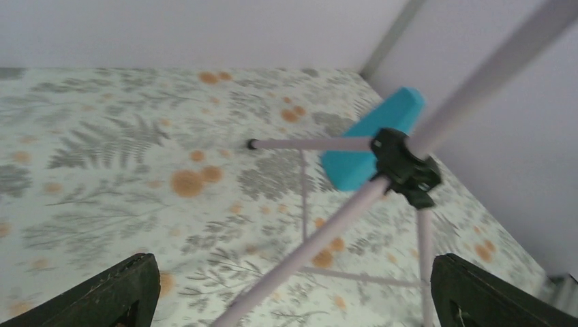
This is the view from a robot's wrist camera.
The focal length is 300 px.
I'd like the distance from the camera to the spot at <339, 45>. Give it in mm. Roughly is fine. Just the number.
791
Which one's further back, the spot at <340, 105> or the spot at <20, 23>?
spot at <340, 105>
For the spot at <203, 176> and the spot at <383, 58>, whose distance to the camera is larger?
spot at <383, 58>
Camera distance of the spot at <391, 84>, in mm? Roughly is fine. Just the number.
892
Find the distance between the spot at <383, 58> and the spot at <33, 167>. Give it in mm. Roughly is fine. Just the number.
867
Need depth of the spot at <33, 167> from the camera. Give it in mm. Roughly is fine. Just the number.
349
